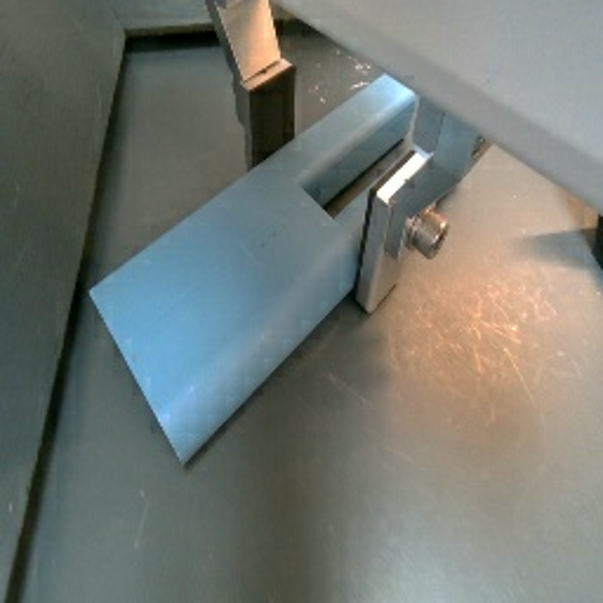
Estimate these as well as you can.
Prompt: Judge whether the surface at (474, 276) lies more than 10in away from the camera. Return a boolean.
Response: false

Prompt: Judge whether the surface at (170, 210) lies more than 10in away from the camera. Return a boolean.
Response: false

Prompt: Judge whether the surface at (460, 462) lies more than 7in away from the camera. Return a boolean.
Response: false

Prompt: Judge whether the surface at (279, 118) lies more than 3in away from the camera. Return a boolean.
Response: true

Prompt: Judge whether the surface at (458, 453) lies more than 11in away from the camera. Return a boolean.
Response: false

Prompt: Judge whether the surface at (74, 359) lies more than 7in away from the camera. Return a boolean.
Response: false

